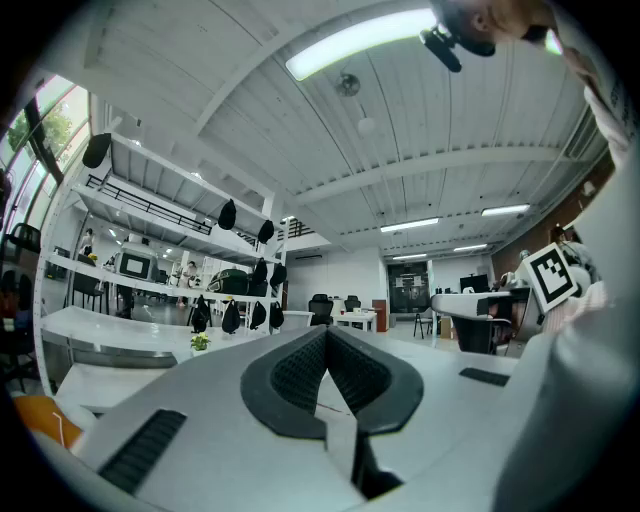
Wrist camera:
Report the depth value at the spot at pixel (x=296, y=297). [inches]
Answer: 210.9 in.
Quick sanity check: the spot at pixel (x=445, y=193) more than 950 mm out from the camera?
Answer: Yes.
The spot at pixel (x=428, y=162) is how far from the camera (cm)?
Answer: 160.5 cm.
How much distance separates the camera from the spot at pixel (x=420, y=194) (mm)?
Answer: 2437 mm.
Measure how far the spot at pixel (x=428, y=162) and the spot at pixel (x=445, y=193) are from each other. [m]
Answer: 1.115 m.
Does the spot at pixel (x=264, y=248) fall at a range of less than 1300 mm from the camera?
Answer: No.
